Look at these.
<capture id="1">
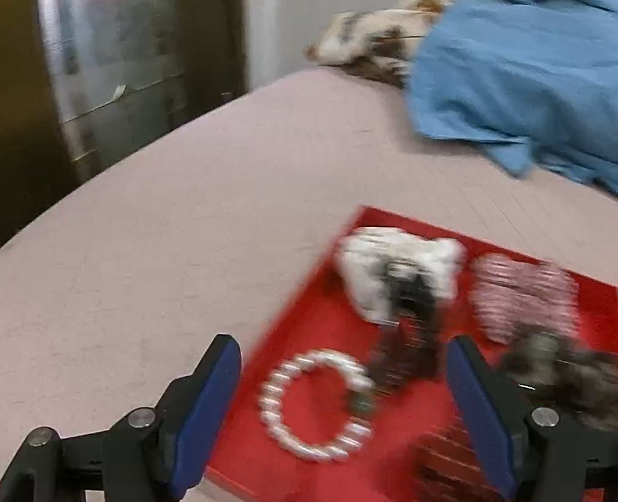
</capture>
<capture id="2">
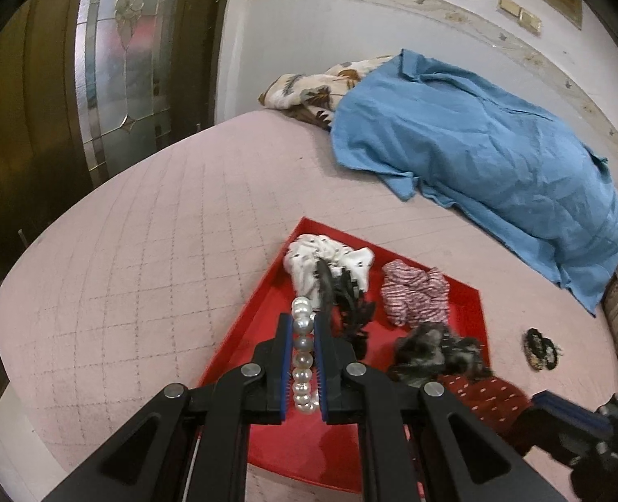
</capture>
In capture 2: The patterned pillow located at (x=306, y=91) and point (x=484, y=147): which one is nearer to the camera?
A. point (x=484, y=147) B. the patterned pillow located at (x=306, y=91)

A.

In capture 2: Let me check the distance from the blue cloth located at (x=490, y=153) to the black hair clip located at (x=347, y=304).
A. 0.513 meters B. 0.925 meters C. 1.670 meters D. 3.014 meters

A.

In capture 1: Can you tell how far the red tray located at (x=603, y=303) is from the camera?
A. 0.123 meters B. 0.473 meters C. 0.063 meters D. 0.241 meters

D.

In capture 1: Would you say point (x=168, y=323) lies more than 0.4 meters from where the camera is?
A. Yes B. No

B.

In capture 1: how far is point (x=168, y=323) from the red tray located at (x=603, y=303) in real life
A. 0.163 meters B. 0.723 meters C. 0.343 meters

C.

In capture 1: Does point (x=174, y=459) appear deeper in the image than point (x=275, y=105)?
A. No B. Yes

A.

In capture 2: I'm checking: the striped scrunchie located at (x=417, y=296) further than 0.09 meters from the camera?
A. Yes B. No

A.

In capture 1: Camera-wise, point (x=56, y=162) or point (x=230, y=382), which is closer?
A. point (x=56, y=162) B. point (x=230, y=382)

B.

